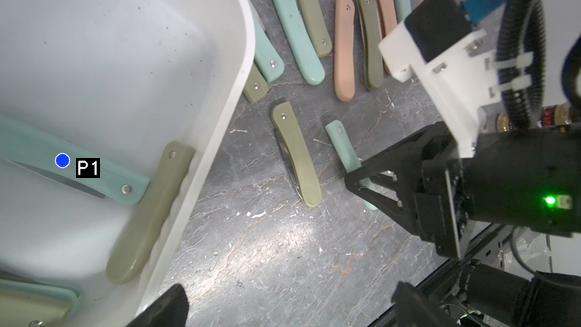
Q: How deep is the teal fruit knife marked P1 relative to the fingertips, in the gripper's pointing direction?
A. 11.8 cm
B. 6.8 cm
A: B
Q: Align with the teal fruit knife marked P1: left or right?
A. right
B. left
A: B
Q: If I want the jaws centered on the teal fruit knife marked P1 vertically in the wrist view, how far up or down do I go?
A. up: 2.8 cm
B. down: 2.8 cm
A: A
